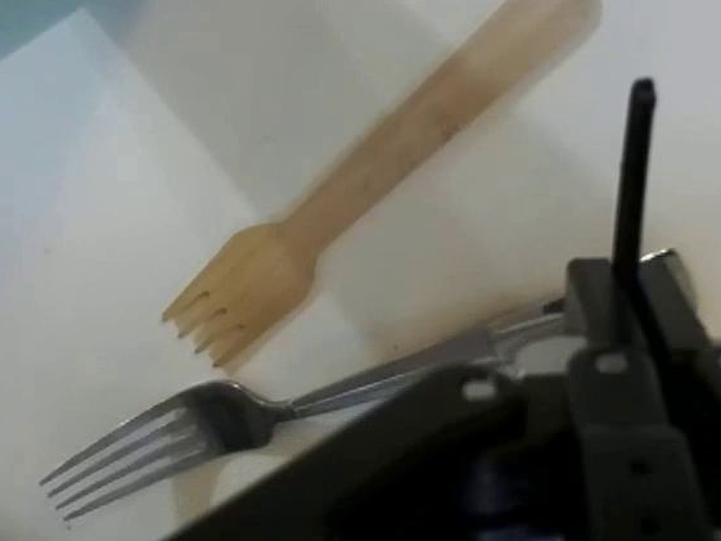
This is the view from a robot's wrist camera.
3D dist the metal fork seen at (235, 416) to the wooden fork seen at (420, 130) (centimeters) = 10.7
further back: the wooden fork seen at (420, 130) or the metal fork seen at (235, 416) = metal fork
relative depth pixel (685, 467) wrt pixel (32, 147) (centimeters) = -17.9
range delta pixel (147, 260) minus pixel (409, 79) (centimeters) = 4.5
